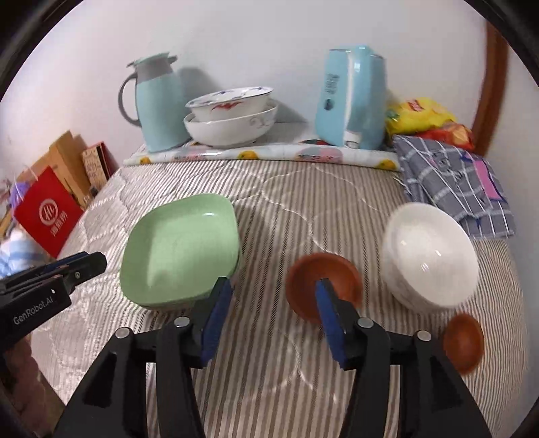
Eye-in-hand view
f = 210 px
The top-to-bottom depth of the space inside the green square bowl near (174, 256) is 33 mm.
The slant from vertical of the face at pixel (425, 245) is 52 deg.
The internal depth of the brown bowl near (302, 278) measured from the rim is 19 mm.
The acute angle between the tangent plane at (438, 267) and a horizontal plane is 38 deg.
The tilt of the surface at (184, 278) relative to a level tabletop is 1 deg.
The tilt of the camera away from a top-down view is 42 deg.
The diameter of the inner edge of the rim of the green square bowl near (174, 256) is 142 mm.
